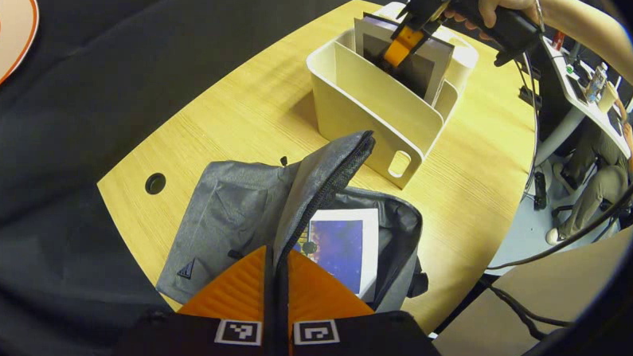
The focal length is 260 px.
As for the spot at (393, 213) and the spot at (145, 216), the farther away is the spot at (145, 216).
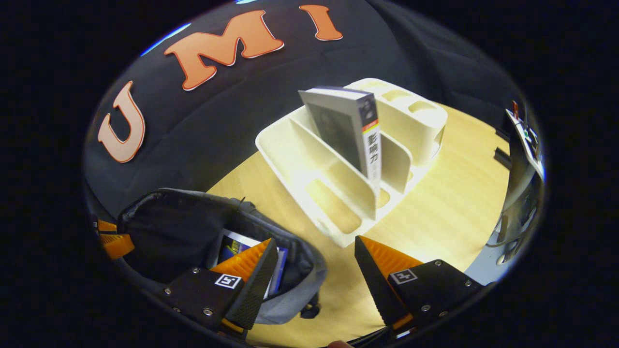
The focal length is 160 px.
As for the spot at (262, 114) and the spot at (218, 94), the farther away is the spot at (262, 114).
